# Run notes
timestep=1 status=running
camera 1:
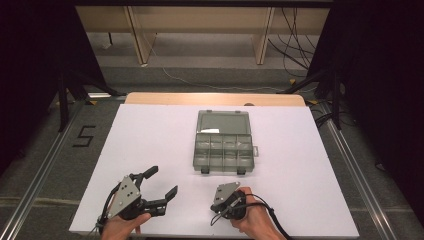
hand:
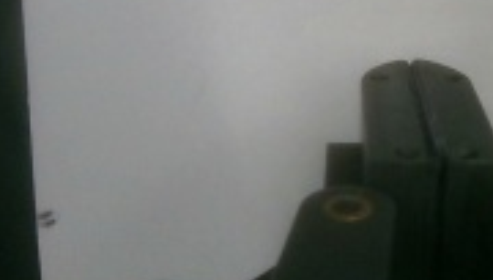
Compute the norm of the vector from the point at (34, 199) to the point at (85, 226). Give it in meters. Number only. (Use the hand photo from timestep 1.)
0.011
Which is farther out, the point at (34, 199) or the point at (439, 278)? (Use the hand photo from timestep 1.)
point at (34, 199)
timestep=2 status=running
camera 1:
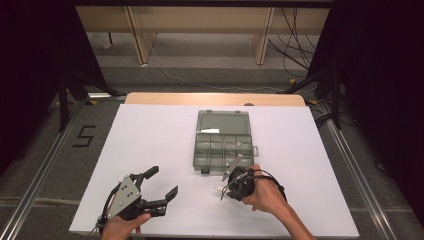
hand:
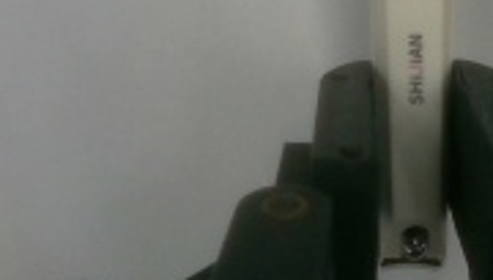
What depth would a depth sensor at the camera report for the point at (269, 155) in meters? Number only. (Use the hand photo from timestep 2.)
0.132
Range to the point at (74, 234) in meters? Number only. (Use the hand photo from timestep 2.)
0.141
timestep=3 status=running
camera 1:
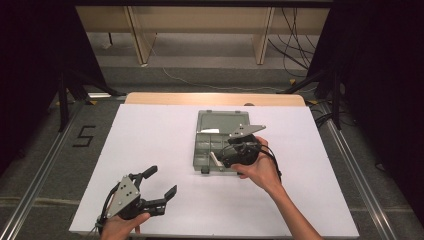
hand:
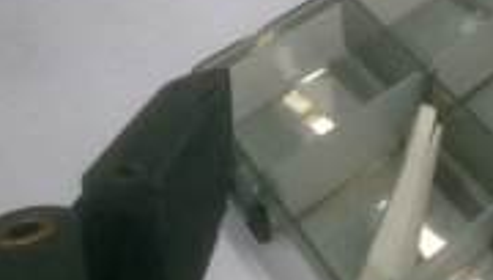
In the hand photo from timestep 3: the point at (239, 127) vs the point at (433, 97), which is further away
point at (239, 127)
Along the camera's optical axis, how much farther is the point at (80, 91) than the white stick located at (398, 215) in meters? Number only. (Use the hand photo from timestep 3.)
0.070
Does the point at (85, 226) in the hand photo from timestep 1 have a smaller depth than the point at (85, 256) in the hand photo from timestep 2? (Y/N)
Y
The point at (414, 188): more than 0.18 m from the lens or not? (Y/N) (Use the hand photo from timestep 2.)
N
